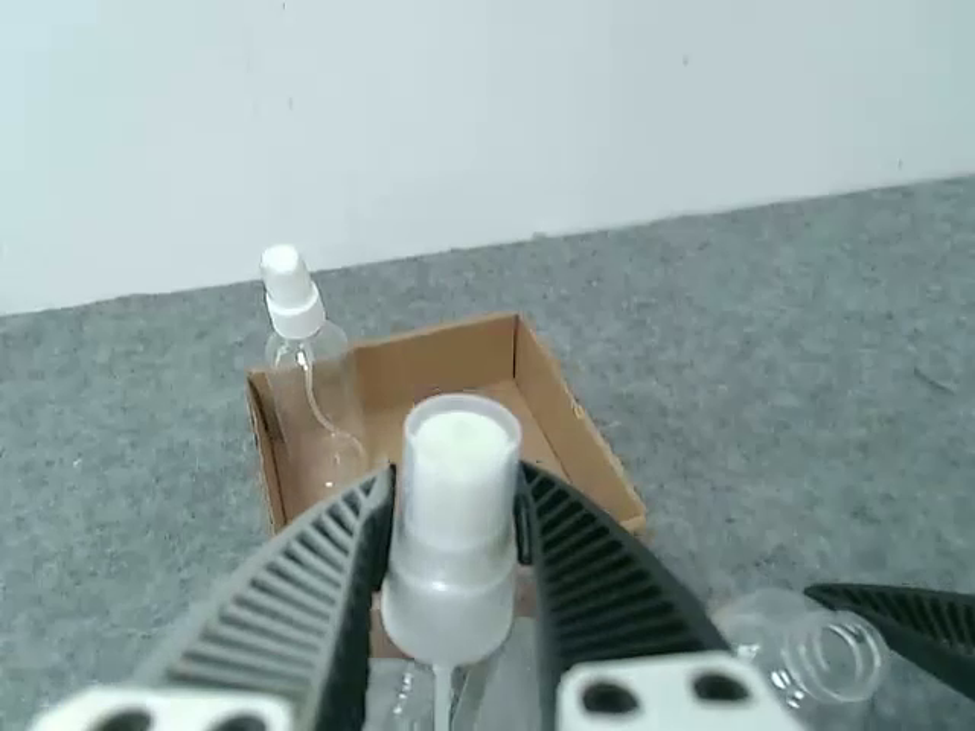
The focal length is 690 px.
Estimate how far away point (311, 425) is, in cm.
35.7
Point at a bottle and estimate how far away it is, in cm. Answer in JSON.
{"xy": [310, 369], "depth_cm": 32.4}
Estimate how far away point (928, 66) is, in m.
0.555
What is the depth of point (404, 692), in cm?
29.7
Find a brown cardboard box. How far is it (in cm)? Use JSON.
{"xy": [492, 357], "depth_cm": 42.2}
